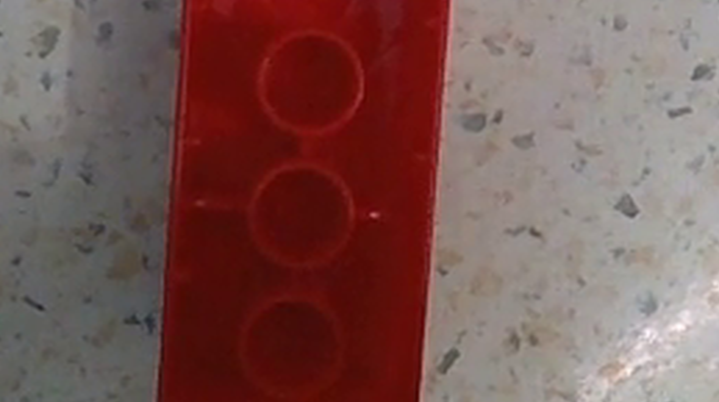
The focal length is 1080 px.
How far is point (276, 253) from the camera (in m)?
0.130
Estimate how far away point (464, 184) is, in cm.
15.1
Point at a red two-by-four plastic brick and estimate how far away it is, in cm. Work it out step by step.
Pixel: (312, 51)
Opposite edges: (171, 203), (431, 223)
Size in pixels = √((431 − 171)² + (223 − 203)²) = 261 px
Actual size ≈ 3.1 cm
Depth = focal length × actual size / size in pixels = 1080 × 3.1 / 261 = 12.8 cm
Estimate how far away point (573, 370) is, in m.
0.152
